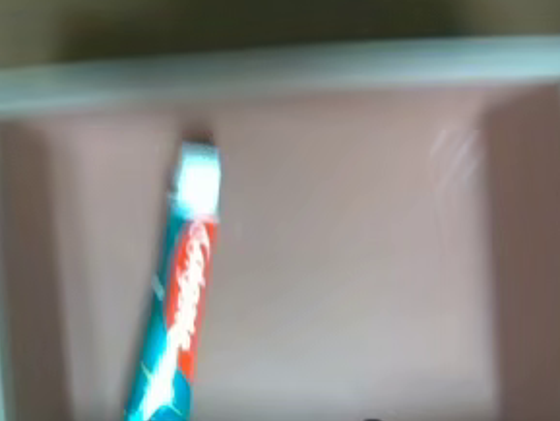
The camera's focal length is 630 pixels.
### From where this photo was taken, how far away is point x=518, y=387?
It's roughly 264 mm from the lens.

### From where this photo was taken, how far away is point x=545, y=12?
It's roughly 288 mm from the lens.

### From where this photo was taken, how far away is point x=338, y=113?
It's roughly 274 mm from the lens.

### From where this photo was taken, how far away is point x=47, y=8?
It's roughly 262 mm from the lens.

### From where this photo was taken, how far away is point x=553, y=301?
It's roughly 235 mm from the lens.

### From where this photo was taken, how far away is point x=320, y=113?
It's roughly 274 mm from the lens.

